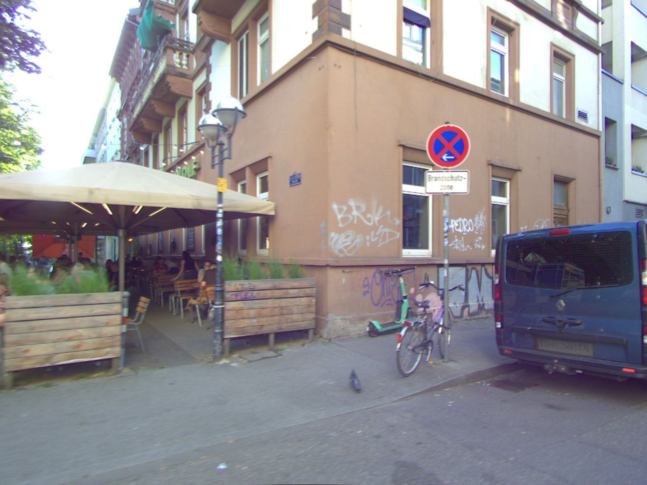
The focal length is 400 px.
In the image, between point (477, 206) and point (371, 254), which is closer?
point (371, 254)

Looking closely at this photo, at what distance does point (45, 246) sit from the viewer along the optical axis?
27792 millimetres

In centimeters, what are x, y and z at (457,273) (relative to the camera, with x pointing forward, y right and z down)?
(905, 301, 68)

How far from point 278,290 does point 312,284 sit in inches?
26.8

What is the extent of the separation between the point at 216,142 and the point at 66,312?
2.99m

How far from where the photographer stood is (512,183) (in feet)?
33.9

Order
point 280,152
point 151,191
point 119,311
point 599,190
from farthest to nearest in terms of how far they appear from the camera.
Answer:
1. point 599,190
2. point 280,152
3. point 151,191
4. point 119,311

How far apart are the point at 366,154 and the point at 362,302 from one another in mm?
2668

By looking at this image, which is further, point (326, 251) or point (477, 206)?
point (477, 206)

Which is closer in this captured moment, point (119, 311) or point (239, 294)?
point (119, 311)

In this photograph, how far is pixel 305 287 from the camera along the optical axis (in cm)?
668

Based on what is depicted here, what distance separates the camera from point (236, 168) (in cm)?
1015

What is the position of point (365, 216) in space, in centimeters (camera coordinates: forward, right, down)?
(745, 77, -47)

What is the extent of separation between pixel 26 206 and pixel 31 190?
6347mm

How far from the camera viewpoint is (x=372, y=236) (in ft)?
24.7

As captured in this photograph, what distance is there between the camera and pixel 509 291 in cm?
541

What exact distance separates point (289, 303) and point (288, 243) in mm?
1793

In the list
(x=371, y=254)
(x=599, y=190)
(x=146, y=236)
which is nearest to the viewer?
(x=371, y=254)

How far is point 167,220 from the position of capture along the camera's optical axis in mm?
13267

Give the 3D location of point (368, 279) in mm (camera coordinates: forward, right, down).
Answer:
(7461, 838, 675)

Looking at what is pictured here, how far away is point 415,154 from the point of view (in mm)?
8290

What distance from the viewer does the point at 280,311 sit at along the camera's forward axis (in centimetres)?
632

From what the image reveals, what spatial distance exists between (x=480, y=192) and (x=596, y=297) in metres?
5.25
